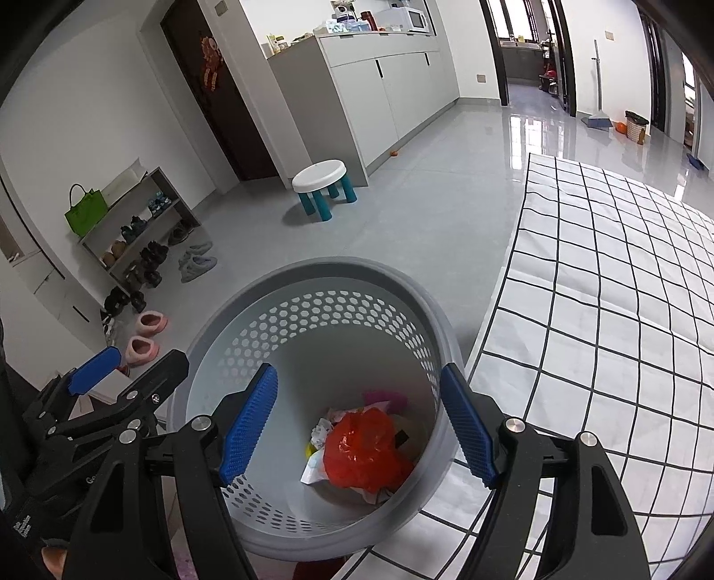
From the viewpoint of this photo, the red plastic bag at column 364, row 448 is 26.3 centimeters away.
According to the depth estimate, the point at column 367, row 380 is 38.5 centimeters from the camera.
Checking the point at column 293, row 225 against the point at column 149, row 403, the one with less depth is the point at column 149, row 403.
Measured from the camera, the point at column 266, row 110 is 120.3 centimeters away.
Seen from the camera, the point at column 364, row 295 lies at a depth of 27.4 centimeters.
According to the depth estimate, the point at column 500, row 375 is 16.8 centimeters from the camera.
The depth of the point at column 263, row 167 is 193.6 centimeters.
